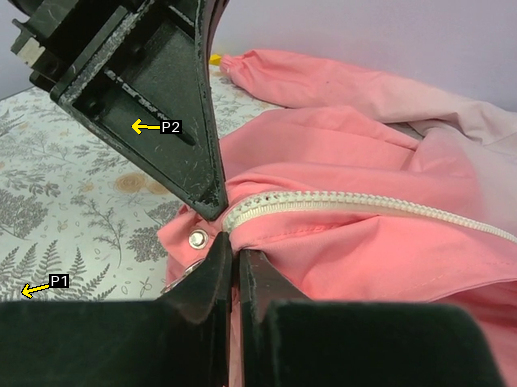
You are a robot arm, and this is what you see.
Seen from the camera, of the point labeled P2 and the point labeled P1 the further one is the point labeled P1.
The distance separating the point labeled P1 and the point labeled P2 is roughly 9.6 inches.
